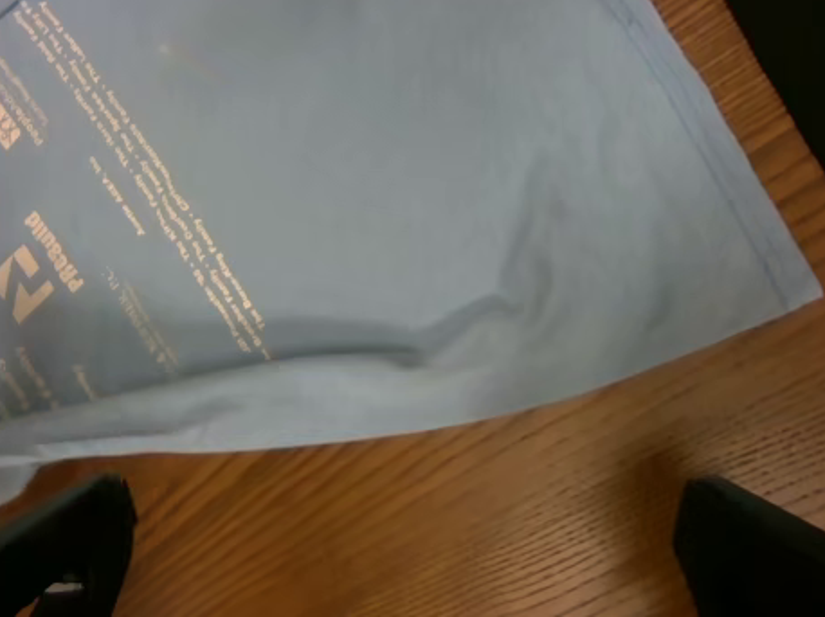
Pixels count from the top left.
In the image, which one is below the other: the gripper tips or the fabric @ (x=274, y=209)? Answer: the gripper tips
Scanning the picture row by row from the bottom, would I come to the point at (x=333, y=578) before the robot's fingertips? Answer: yes
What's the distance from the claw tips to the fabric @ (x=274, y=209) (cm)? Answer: around 24.5 centimeters
